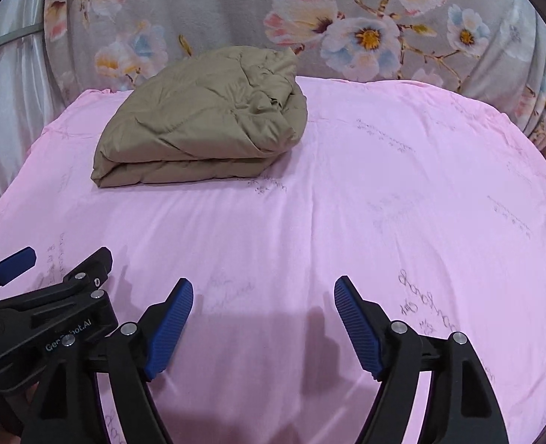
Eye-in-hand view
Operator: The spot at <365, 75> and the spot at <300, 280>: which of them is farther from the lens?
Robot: The spot at <365, 75>.
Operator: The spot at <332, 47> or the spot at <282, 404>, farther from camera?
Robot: The spot at <332, 47>.
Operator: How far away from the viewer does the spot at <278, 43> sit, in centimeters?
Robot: Roughly 44.0 cm.
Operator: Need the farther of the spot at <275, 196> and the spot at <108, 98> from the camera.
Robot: The spot at <108, 98>.
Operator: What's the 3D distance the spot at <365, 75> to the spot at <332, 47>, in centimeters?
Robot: Roughly 12.0 cm.
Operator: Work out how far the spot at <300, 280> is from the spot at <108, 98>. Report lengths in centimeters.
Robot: Roughly 70.3 cm.
